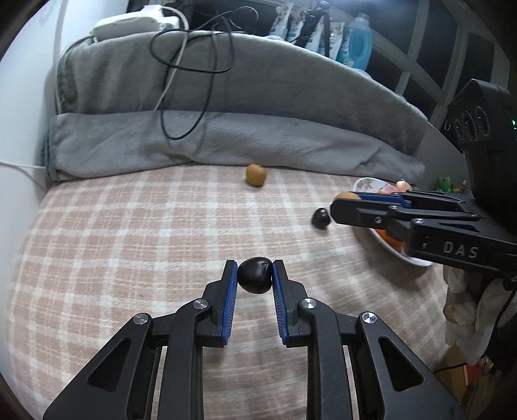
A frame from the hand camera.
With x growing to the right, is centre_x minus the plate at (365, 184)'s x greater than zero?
no
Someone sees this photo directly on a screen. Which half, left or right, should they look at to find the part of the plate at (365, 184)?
right
